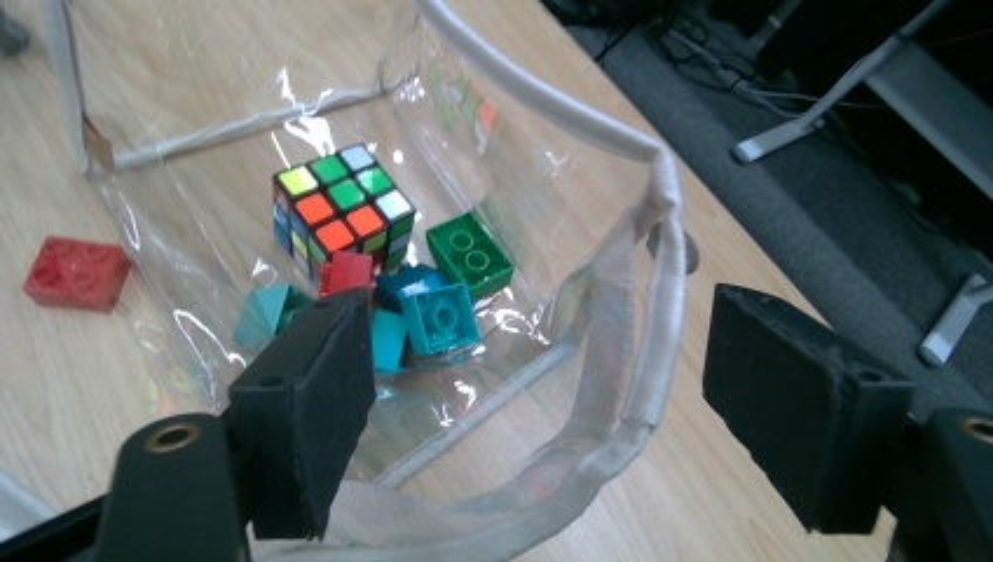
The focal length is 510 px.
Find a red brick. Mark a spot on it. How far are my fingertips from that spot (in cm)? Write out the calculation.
Where the fingertips would meet: at (535, 320), depth ≈ 11.2 cm
Red brick: at (76, 272), depth ≈ 24.6 cm
Forward = object depth − fingertip depth = 24.6 − 11.2 = 13.4 cm
Right of the fingertips ≈ -21.3 cm
Down from the fingertips ≈ -1.3 cm
Straight-line distance = √(forward² + right² + down²) = √(13.4² + (-21.3)² + (-1.3)²) = 25.2 cm
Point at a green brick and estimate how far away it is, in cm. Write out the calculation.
Pixel: (469, 254)
Opposite edges: (448, 221), (492, 293)
Size in the image = √((492 − 448)² + (293 − 221)²) = 84 px
Real size ≈ 5.1 cm
Depth = focal length × real size / size in the image = 510 × 5.1 / 84 = 31.0 cm
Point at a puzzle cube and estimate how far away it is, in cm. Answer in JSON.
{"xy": [343, 211], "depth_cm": 26.4}
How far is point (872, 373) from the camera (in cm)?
6.6
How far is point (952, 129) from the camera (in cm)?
143.8
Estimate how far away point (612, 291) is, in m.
0.177
